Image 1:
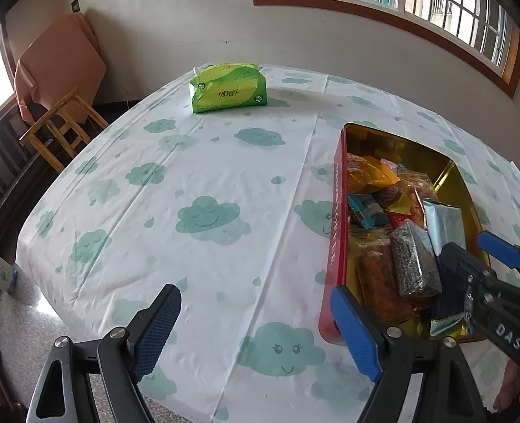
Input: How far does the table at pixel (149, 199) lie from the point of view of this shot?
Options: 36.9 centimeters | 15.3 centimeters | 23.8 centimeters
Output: 23.8 centimeters
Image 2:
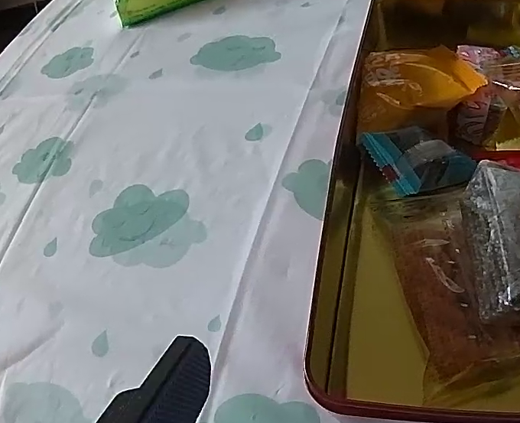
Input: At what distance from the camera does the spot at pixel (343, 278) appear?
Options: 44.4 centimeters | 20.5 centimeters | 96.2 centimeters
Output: 20.5 centimeters
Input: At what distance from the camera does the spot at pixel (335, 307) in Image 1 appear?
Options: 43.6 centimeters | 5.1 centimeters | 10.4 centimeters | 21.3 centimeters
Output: 10.4 centimeters
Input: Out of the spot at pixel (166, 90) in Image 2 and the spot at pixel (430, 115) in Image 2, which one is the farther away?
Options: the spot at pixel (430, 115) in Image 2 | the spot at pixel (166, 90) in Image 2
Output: the spot at pixel (166, 90) in Image 2
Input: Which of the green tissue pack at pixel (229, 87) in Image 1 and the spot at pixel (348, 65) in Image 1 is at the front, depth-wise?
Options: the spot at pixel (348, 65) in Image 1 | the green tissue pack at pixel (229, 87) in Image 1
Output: the green tissue pack at pixel (229, 87) in Image 1
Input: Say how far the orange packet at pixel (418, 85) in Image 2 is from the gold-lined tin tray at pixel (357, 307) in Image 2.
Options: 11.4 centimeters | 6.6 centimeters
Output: 11.4 centimeters
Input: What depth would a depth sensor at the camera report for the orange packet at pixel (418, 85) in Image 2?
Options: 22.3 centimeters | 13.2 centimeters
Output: 22.3 centimeters
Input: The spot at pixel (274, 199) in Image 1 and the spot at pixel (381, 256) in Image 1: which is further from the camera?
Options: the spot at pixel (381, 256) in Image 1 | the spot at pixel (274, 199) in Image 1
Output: the spot at pixel (274, 199) in Image 1
